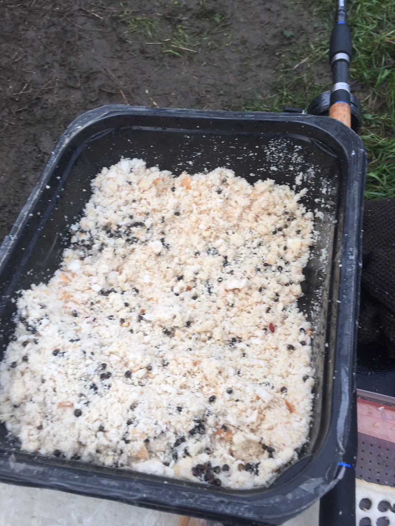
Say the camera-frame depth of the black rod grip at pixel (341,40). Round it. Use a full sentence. Measured from the camera, the black rod grip at pixel (341,40) is 64 centimeters away.
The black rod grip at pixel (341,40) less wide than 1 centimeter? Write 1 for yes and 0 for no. 0
